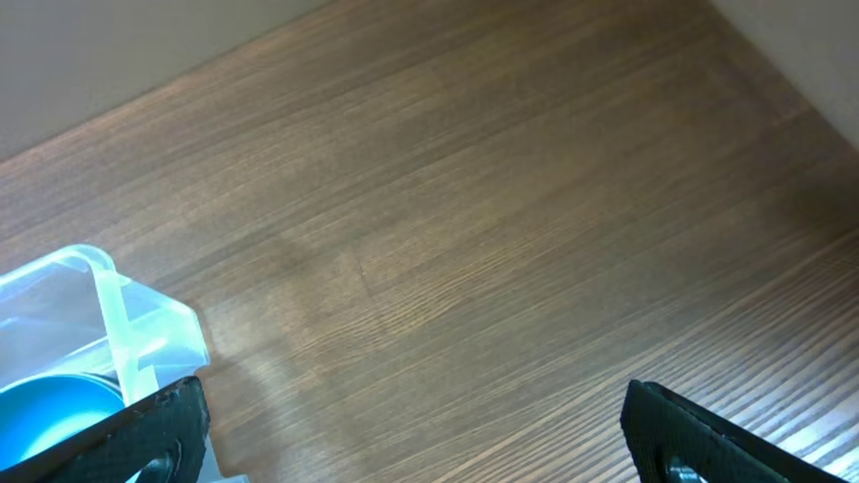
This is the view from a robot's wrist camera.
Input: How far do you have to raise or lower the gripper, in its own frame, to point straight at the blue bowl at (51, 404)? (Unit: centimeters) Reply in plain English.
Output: The gripper's vertical error to the blue bowl at (51, 404), expressed in its own frame, is 20 centimeters down.
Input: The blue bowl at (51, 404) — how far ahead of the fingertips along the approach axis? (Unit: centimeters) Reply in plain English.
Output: Along the gripper's pointing direction, the blue bowl at (51, 404) lies ahead of the fingertips by 19 centimeters.
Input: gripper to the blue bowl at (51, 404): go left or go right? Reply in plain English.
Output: For alignment with the blue bowl at (51, 404), the direction of travel is left.
